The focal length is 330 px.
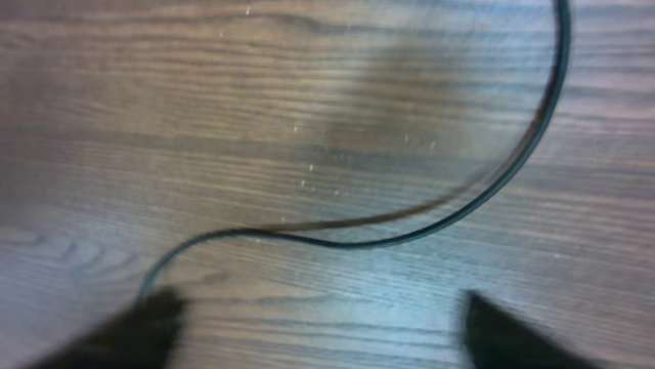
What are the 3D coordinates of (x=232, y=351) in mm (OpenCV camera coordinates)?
(-67, 123, 242)

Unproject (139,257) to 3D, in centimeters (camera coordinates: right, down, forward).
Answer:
(-13.7, 5.5, 24.4)

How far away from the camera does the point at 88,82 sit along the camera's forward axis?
21.3cm

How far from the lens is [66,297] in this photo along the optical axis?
11.19 inches

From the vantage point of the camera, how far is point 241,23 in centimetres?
17.3

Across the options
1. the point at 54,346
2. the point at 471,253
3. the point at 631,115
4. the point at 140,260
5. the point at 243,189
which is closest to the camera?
the point at 631,115

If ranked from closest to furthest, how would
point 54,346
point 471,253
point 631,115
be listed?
point 631,115 → point 471,253 → point 54,346

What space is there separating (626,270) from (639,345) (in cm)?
4.1

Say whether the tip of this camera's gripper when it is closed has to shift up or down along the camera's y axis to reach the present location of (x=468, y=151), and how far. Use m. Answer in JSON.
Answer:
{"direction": "up", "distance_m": 0.050}

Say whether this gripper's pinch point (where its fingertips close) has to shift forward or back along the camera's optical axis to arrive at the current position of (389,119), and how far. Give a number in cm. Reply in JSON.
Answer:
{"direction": "forward", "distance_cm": 7.0}

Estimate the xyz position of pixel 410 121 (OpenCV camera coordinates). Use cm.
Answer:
(4.2, -3.0, 16.3)

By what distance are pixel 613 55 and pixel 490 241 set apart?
94 millimetres

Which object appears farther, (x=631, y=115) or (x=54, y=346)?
(x=54, y=346)

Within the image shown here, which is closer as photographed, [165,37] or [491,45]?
[491,45]

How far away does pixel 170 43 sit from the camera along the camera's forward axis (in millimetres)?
188

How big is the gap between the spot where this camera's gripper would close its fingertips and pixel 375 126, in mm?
100

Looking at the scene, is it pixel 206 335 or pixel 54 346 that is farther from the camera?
pixel 54 346

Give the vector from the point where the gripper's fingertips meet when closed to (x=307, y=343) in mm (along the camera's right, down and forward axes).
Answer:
(-11, 72, 125)

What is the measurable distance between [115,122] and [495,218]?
0.235 m

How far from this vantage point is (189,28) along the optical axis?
18.3 centimetres

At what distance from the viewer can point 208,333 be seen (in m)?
0.245

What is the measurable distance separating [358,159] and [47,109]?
221mm

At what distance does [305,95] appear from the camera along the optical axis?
174mm

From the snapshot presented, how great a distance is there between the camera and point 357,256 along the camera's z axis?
0.628 feet

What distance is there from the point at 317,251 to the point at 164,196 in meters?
0.110

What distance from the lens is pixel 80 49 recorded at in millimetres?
207

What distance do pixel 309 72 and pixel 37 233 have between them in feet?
0.881
